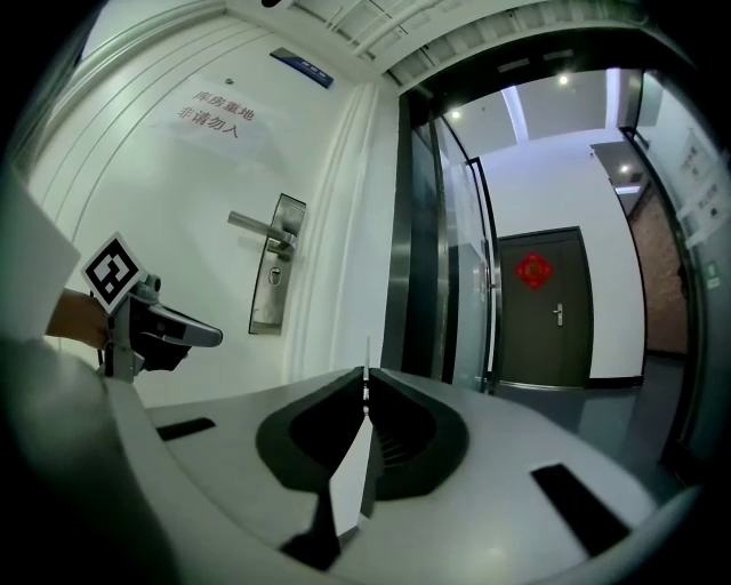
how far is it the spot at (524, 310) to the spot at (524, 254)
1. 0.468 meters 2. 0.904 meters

2

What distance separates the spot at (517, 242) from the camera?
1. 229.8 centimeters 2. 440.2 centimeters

1

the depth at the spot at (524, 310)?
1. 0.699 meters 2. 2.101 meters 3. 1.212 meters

2

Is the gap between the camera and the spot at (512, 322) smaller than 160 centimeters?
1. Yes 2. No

2

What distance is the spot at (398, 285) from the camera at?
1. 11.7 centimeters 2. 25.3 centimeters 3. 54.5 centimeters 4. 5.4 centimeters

3

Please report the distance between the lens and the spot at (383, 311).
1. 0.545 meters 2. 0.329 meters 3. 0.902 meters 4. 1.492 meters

1

